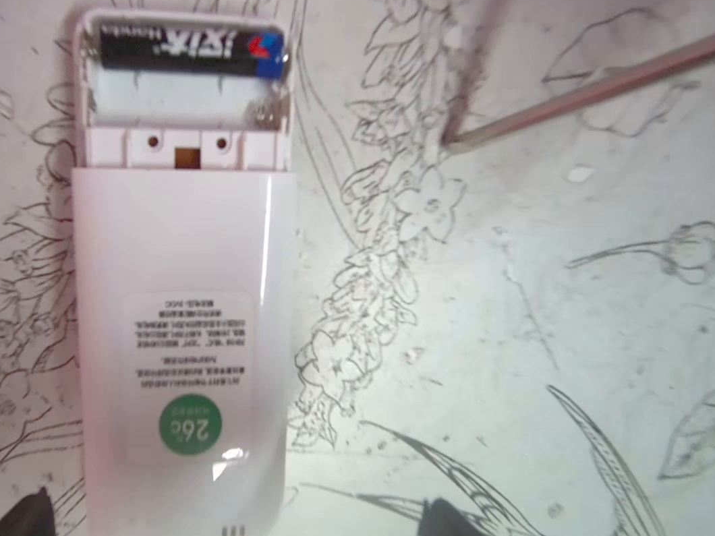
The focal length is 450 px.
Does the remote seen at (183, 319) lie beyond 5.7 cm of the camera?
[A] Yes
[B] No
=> A
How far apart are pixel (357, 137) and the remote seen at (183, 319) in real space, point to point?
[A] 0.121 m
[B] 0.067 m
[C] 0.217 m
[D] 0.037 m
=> B
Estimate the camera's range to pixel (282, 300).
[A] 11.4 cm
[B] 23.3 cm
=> A
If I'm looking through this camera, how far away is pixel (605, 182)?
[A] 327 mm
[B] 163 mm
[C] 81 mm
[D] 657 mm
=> B
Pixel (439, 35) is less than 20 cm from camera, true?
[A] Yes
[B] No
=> A
